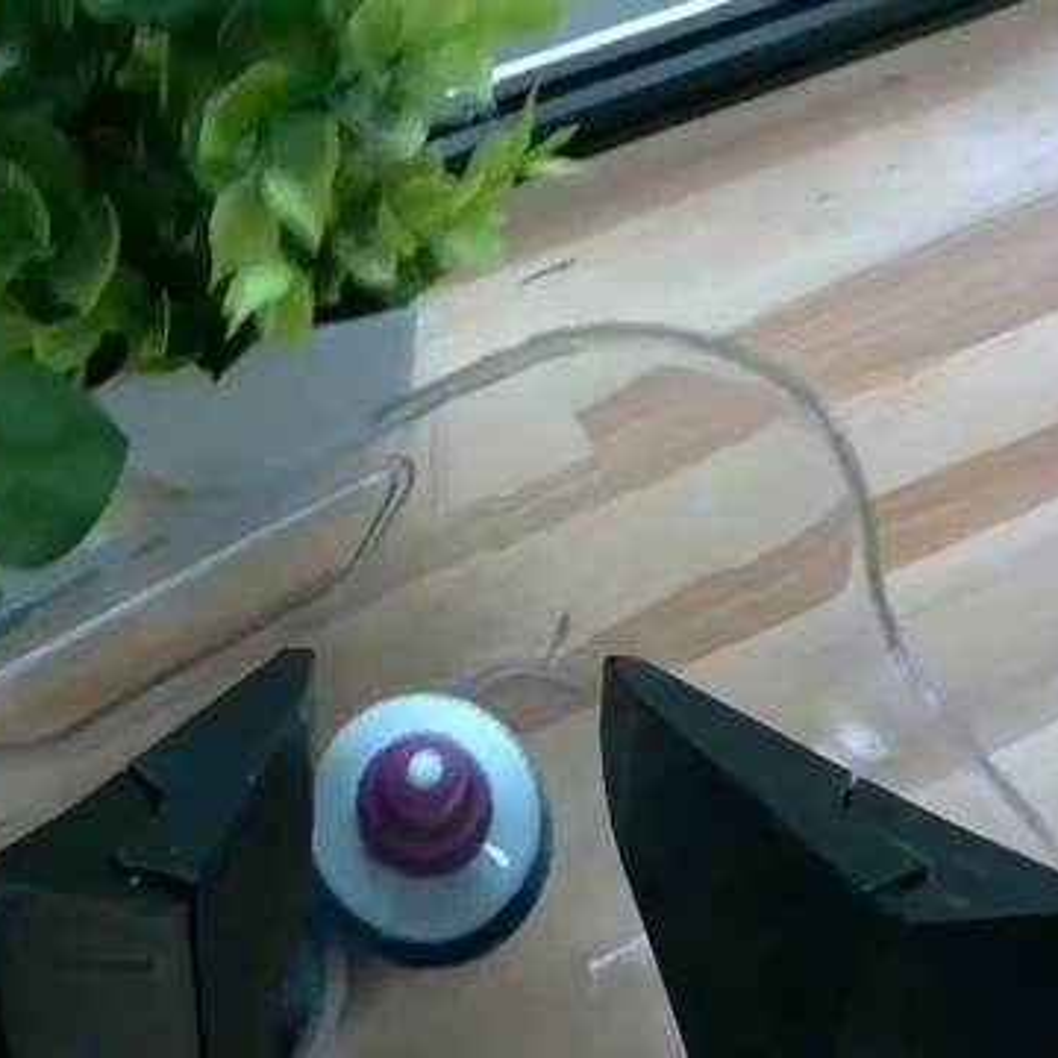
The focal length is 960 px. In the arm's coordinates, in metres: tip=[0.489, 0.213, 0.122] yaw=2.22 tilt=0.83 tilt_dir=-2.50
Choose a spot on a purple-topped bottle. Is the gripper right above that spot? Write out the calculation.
Purple-topped bottle: at (427, 824)
Spot straight below the gripper: (477, 705)
Gap right in the image: about -0.005 m
Gap up in the image: about -0.014 m
Image right, in the arm's axes = (cos(yaw), sin(yaw)) = (cos(2.22), sin(2.22)) = (-0.605, 0.797)
Image up, in the arm's axes = (-sin(yaw), cos(yaw)) = (-0.797, -0.605)
Move = gap right * image right + gap up * image up = -0.005 * (-0.605, 0.797) + (-0.014) * (-0.797, -0.605) = (0.014, 0.004) m
Target = tip + move = (0.489, 0.213) + (0.014, 0.004) = (0.503, 0.217) m
Length of the move = sqrt(0.014^2 + 0.004^2) = 0.015 m
Lined up (within 0.02 m)? 0.015 < 0.02, so yes
